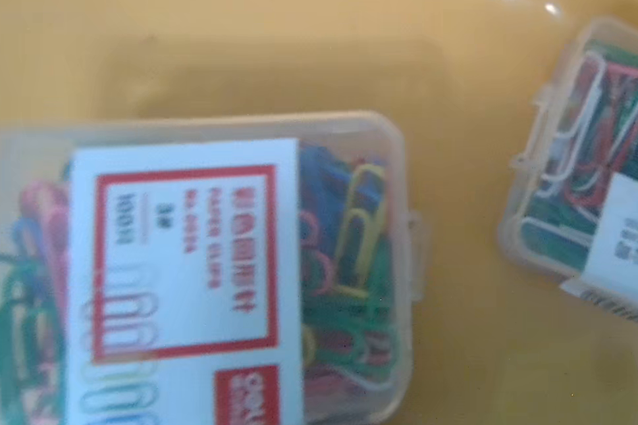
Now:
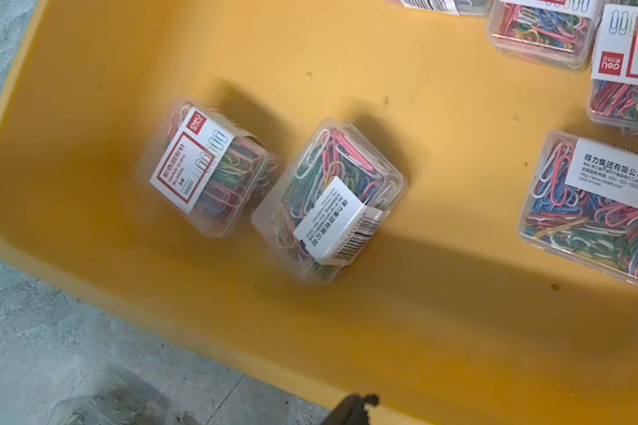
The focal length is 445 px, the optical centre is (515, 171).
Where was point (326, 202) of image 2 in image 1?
out of view
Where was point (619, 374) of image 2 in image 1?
out of view
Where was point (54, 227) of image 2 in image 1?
out of view
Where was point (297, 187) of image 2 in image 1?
out of view
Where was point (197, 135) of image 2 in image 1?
out of view
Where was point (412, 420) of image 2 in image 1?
out of view
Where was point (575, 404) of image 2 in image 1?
out of view
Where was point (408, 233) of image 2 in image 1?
out of view
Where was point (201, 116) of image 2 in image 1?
out of view
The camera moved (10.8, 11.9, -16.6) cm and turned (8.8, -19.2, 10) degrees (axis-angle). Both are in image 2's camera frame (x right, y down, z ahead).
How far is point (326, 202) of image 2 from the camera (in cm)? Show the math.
Same point in image 1: out of view, so can't triangulate
Depth by eye ≈ 22.2 cm
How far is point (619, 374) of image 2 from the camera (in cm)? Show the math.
Same point in image 1: out of view, so can't triangulate
Depth by eye ≈ 20.4 cm
